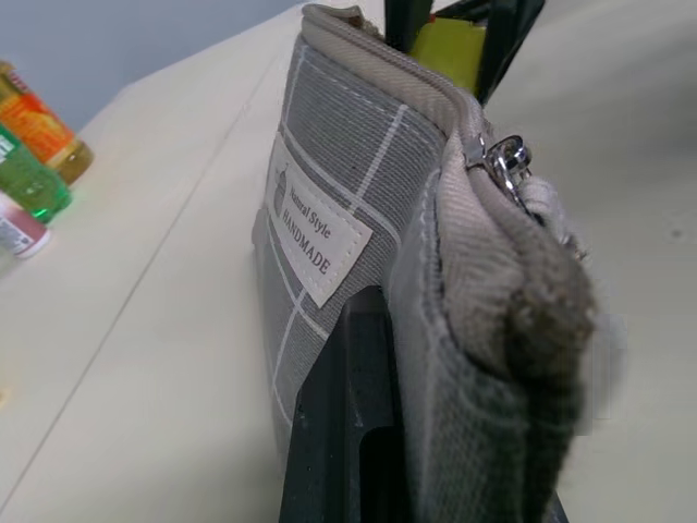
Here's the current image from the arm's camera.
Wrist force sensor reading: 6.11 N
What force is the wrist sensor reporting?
6.11 N
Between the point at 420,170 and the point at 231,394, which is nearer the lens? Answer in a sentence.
In this photo, of the point at 231,394 and the point at 420,170, the one closer to the camera is the point at 420,170.
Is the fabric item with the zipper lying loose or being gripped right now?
It is being gripped between the black jaws.
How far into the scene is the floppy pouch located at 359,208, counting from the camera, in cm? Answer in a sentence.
The camera sees the floppy pouch located at 359,208 at a depth of 10.9 cm.
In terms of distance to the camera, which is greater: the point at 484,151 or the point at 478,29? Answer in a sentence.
Between the point at 484,151 and the point at 478,29, the more distant from the lens is the point at 478,29.
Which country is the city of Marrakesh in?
Morocco
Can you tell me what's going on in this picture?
A grey fabric pouch with pale check lines and a sewn-on label is held close to the camera by a black gripper. Behind it is a pale tabletop, with a few colourful bottles and containers off to the left.
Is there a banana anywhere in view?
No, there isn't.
